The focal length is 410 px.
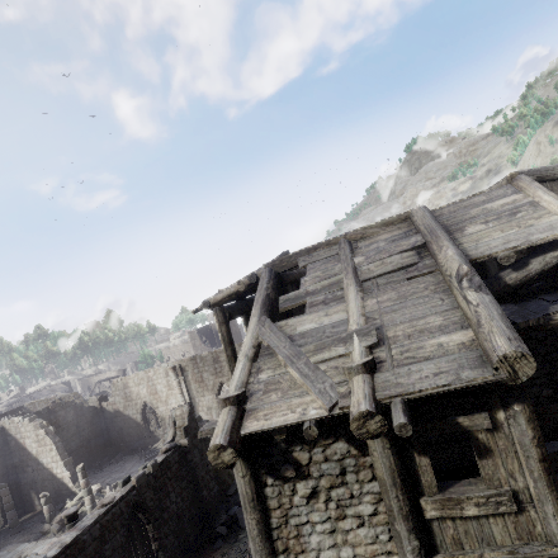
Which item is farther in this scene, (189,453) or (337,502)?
(189,453)

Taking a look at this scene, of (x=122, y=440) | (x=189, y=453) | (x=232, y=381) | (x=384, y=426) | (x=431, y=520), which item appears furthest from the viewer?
(x=122, y=440)

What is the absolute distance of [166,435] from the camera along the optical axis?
19.4 m

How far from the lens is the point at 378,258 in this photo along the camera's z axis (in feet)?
32.7

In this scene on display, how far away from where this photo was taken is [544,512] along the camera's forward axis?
20.7 ft

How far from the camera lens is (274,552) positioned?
7.32 m

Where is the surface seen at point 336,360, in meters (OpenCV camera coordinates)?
(1.05, 1.52, 7.49)

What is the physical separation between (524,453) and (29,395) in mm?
81908

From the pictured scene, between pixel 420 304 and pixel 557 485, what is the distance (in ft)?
11.3

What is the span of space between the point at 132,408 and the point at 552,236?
37.8 metres

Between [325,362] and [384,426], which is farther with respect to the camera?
[325,362]

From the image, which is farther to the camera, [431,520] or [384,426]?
[431,520]

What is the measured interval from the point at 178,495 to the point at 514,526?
1437 cm

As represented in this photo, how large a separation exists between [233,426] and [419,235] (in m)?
6.24

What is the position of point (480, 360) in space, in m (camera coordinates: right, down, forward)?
(3.01, 1.24, 6.19)

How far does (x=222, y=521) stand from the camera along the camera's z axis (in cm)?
1761

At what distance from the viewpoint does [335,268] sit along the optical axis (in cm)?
1051

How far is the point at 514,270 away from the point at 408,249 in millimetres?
2191

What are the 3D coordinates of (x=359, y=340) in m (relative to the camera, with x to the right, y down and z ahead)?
(1.49, 1.16, 7.60)

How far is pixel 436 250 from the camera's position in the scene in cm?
884

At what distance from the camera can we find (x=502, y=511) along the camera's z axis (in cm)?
641

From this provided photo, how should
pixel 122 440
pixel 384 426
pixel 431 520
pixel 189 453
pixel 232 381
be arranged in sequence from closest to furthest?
pixel 384 426
pixel 431 520
pixel 232 381
pixel 189 453
pixel 122 440

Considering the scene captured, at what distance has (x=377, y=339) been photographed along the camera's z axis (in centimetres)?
741
